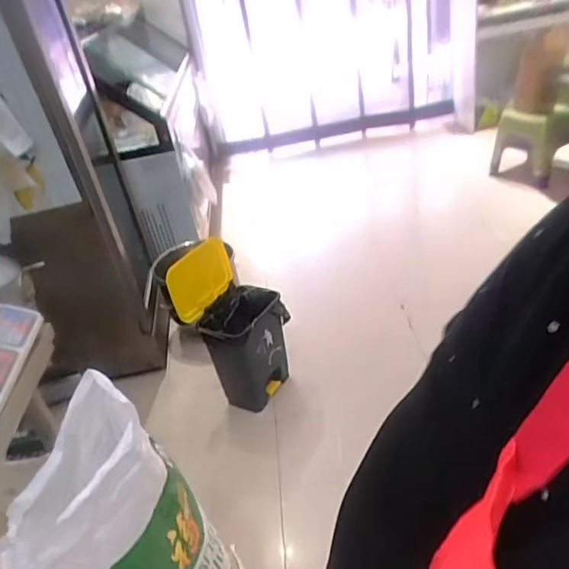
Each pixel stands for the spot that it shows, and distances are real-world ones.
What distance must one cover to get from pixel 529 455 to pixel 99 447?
41.70 inches

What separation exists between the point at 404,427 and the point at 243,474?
1.42 meters

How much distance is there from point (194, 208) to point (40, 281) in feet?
2.84

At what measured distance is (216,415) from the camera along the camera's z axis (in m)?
2.11

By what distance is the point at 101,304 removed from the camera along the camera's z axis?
192.2 centimetres

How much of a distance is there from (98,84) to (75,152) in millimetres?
483

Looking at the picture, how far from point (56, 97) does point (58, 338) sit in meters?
0.82

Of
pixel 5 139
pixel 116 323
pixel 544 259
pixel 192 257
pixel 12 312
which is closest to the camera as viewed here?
pixel 544 259

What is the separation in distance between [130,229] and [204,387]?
712 mm

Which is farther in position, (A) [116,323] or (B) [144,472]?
(A) [116,323]

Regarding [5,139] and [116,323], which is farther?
[116,323]

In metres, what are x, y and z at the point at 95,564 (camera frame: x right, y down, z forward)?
(-0.294, 0.436, 0.822)

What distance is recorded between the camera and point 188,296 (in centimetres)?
181.2

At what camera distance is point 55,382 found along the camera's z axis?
6.595ft

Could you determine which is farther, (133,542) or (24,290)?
(24,290)

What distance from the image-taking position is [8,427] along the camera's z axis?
1.18 meters

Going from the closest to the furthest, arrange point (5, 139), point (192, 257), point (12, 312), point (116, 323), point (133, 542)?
1. point (133, 542)
2. point (12, 312)
3. point (5, 139)
4. point (192, 257)
5. point (116, 323)

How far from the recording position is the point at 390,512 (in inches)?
16.30

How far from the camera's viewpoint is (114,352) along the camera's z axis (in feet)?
6.57

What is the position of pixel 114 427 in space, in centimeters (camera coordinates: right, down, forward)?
(-37.6, 31.5, 116.2)

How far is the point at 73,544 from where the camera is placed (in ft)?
2.59

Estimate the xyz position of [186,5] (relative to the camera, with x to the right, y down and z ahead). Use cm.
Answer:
(-47.8, -135.9, 257.0)

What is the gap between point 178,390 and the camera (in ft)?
6.90
